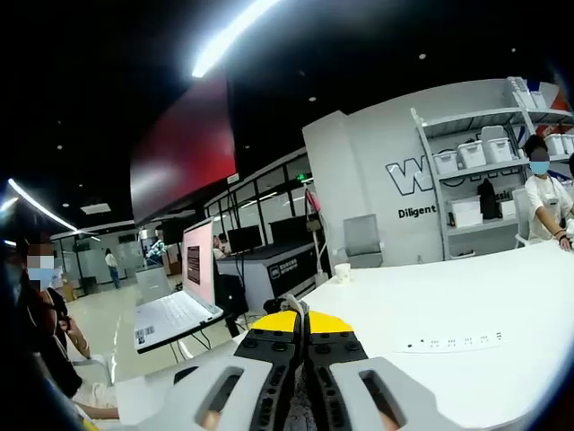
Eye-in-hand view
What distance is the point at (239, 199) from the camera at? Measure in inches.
191.1 in.

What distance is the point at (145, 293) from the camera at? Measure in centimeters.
I'd say 254.9 cm.

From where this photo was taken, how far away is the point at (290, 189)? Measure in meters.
It's roughly 3.898 m from the lens.

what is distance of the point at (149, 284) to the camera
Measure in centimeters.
Close to 264.9 cm.

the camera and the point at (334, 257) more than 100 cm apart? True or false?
True.

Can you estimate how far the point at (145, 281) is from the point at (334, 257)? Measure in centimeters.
approx 342.6 cm

